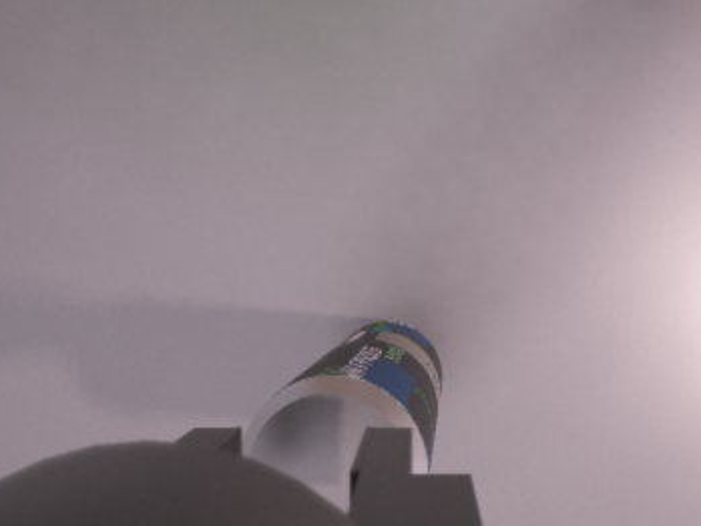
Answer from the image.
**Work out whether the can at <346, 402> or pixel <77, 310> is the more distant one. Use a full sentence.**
In terms of distance to the camera, between the can at <346, 402> and pixel <77, 310> the larger belongs to pixel <77, 310>.

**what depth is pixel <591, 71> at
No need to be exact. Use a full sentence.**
The camera sees pixel <591, 71> at a depth of 277 millimetres.

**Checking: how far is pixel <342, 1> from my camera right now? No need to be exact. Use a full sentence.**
From where the picture was taken, pixel <342, 1> is about 298 millimetres away.

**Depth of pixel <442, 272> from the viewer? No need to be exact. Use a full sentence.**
From the lens, pixel <442, 272> is about 292 millimetres away.

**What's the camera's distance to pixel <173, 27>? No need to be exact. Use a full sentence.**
From the lens, pixel <173, 27> is about 314 millimetres away.

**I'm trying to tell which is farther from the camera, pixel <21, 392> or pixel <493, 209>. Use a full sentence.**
Comparing pixel <21, 392> with pixel <493, 209>, the object at greater depth is pixel <21, 392>.

